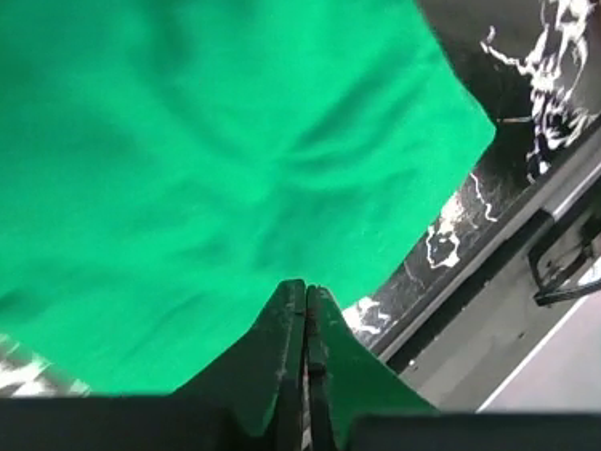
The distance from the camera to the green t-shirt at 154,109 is 18 cm.
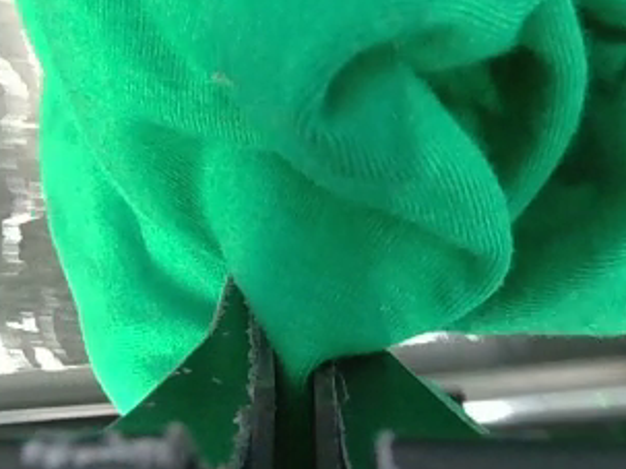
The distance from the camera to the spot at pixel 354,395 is 9 cm.
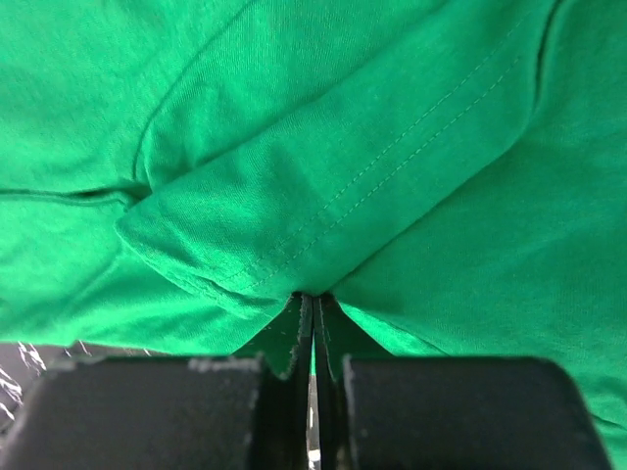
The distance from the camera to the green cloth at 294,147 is 13 cm.
